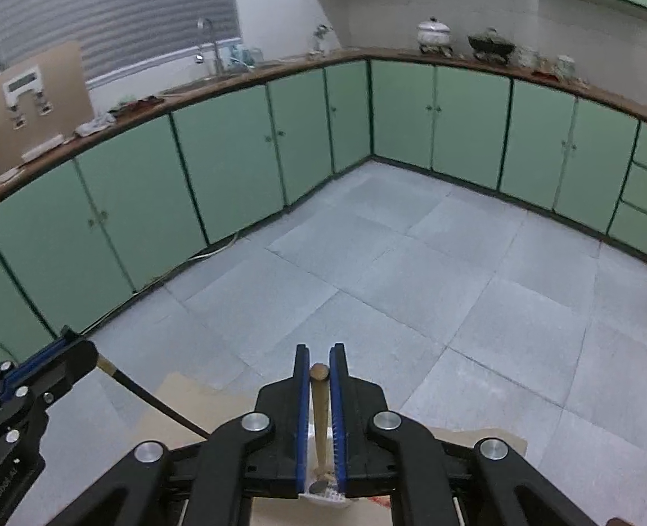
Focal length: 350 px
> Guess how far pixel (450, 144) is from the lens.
194.3 centimetres or so.
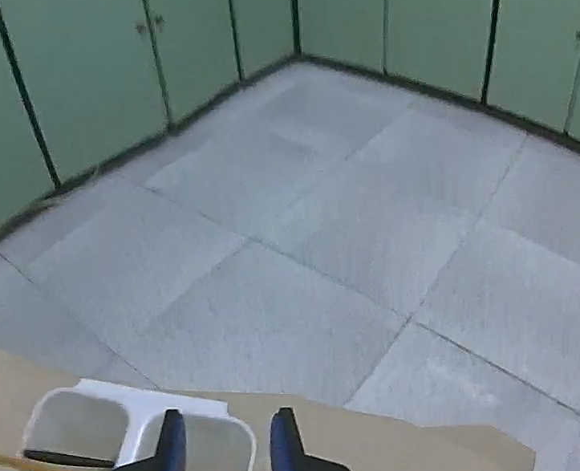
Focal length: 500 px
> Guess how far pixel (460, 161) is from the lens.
167.2 centimetres or so.
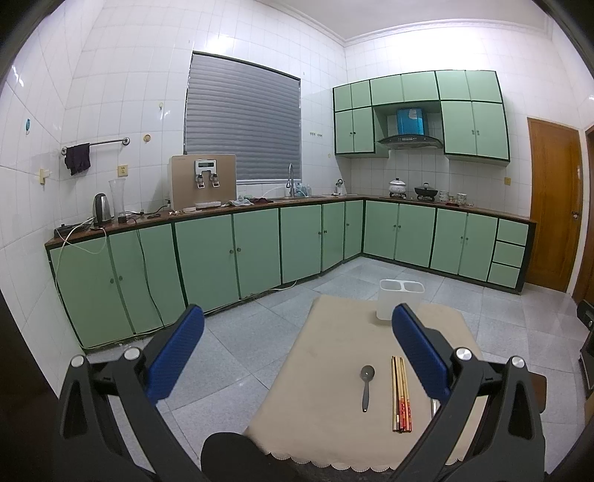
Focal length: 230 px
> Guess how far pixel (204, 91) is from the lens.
165.1 centimetres or so.
